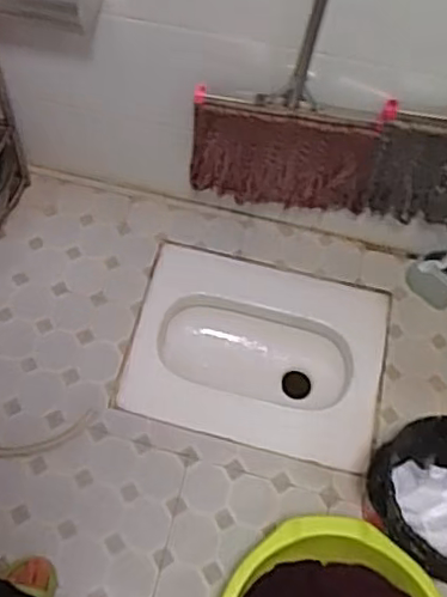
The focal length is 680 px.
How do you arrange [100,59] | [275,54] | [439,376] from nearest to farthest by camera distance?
[275,54]
[100,59]
[439,376]

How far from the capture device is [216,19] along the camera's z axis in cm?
122.9

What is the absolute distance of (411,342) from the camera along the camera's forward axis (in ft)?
5.406

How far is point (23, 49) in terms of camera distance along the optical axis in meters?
1.432

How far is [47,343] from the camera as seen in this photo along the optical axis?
1580mm

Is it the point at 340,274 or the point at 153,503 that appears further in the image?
the point at 340,274

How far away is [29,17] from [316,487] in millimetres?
1074

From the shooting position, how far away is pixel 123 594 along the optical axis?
53.48 inches

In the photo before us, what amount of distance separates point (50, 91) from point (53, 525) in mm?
955

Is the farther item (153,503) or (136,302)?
(136,302)

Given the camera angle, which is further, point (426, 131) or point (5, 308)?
point (5, 308)

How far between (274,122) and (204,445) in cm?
69.4

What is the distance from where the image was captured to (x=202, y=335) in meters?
1.735

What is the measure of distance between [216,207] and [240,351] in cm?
36.7

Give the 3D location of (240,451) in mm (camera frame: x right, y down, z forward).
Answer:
(34, 320, 1493)

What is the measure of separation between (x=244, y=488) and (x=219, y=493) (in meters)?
0.052

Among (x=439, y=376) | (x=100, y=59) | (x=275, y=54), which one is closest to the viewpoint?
(x=275, y=54)

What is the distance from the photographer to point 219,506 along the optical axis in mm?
1437

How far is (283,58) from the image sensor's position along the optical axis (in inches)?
50.33

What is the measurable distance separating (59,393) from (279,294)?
1.877 ft

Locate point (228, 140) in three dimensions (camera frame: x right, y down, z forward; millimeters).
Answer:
(12, -326, 1384)

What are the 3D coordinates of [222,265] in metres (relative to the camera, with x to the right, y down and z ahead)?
(-0.002, -0.086, 1.714)

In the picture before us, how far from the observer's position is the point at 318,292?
1698mm
